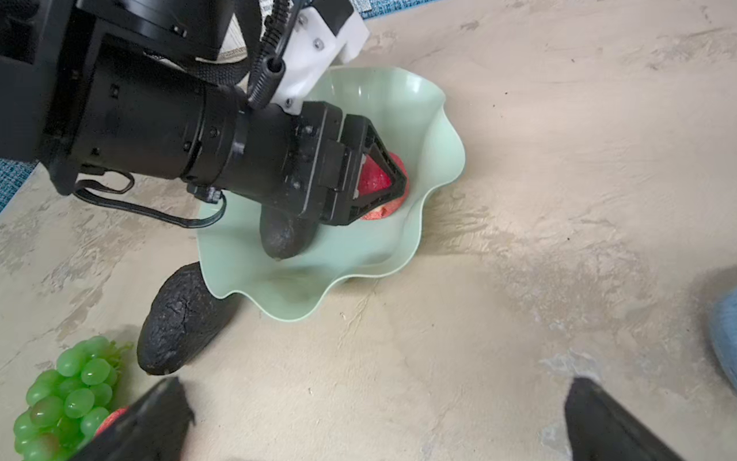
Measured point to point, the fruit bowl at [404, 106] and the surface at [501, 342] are 199 millimeters apart.
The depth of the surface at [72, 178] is 174 millimeters.
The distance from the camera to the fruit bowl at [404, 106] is 344 millimeters.
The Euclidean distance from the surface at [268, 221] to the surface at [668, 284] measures 282 millimeters.
